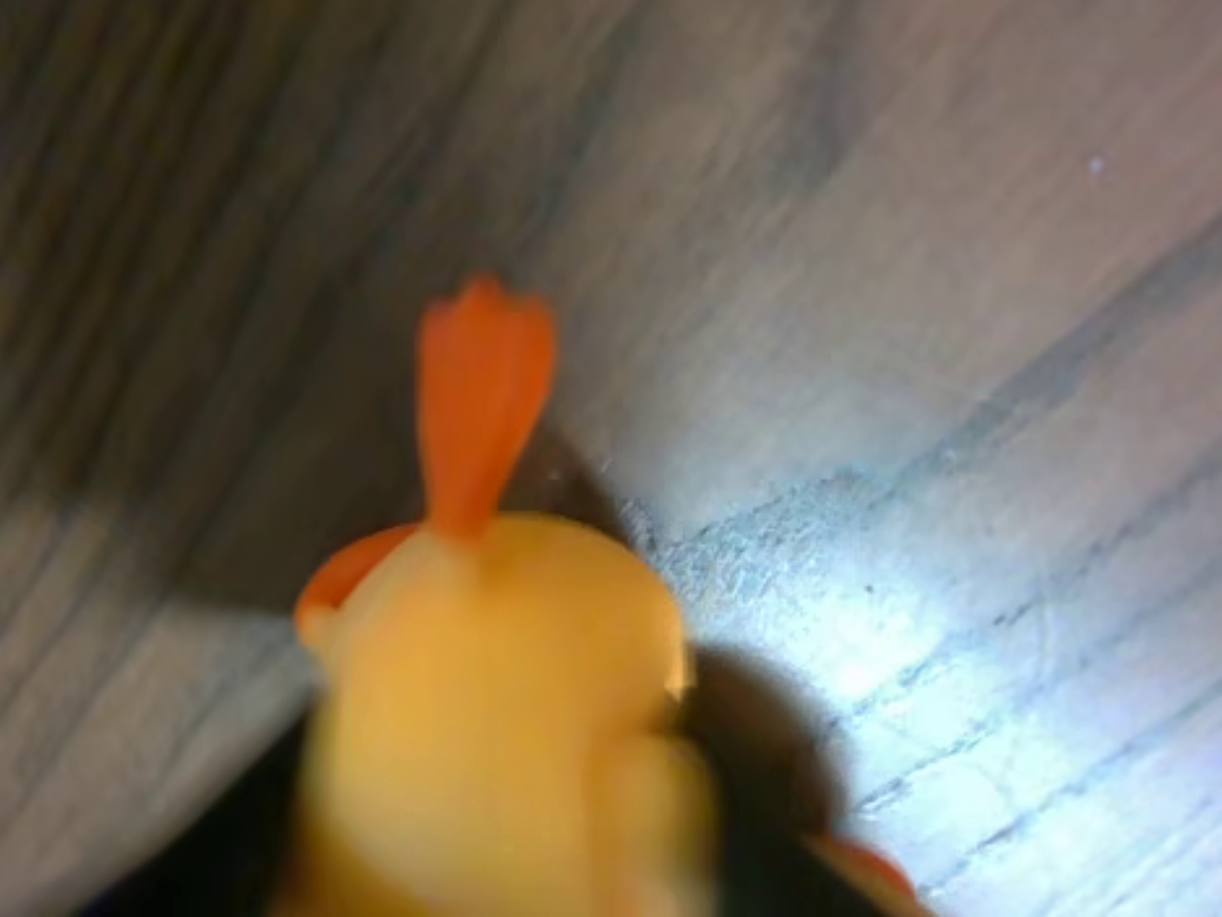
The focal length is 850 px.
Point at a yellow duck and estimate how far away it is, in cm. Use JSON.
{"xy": [506, 790], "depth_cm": 7.7}
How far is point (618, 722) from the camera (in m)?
0.082
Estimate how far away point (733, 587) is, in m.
0.108
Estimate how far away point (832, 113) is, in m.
0.091
